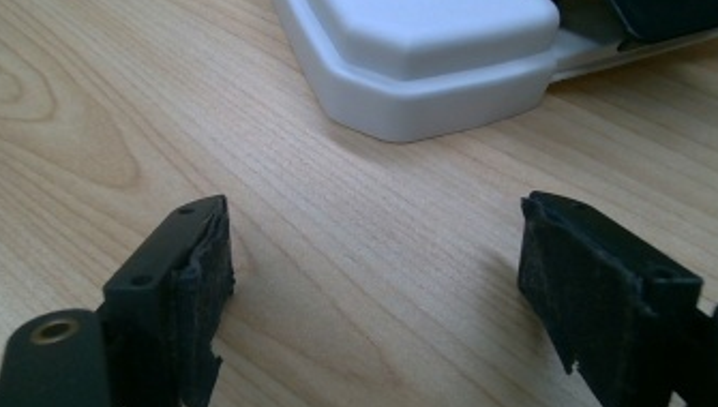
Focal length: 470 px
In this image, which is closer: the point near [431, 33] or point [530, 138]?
The point near [431, 33]
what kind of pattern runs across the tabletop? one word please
woodgrain
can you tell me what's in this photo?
two black gripper fingers are open over a light wooden surface, with a white plastic object with angled corners at the top and something dark beside it.
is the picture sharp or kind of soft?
it's a bit soft and grainy, though the main shapes are still easy to make out.
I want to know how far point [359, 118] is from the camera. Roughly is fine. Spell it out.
Twelve centimetres
